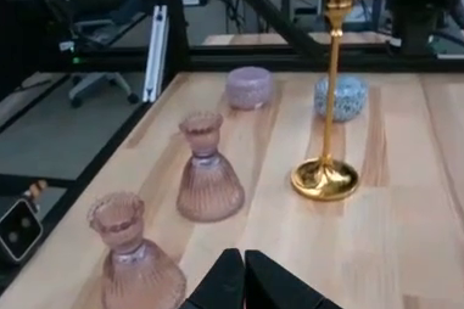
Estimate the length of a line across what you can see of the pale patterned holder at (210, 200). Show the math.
Physical span ≈ 10.1 cm
Edge pixels: (210, 112), (210, 222)
Span in pixels = 222 − 112 = 110 px
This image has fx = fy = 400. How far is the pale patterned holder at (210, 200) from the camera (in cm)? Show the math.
Depth = focal length × physical span ÷ span in pixels = 400 × 10.1 ÷ 110 = 36.7 cm
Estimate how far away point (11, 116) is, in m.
2.573
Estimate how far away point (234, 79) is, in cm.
52.7
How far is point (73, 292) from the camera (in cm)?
32.9
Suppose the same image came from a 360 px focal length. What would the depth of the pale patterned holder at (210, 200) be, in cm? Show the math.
Depth = focal length × physical span ÷ span in pixels = 360 × 10.1 ÷ 110 = 33.1 cm
